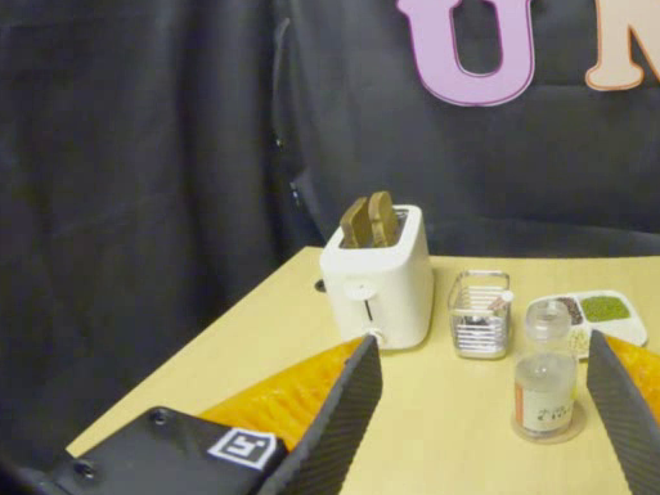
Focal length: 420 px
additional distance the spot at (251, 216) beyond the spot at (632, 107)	35 centimetres
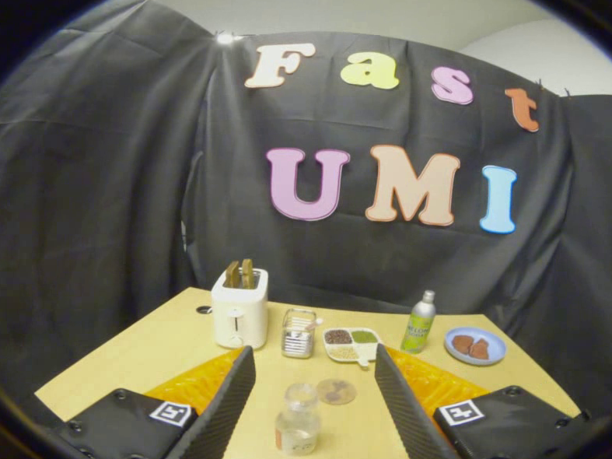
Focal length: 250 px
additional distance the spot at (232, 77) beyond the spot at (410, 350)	36 centimetres
